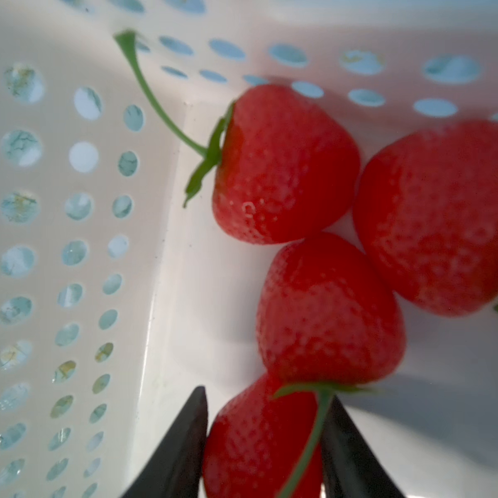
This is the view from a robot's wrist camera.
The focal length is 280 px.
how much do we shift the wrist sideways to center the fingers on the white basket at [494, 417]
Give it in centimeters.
right 6.7

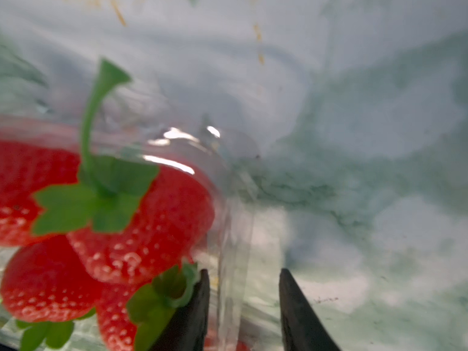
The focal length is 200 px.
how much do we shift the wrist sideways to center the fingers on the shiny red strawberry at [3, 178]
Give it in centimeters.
left 7.3

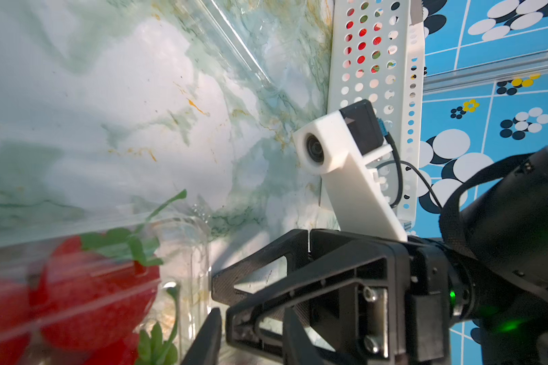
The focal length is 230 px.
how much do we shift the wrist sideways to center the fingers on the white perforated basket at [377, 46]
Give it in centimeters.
right 14.2

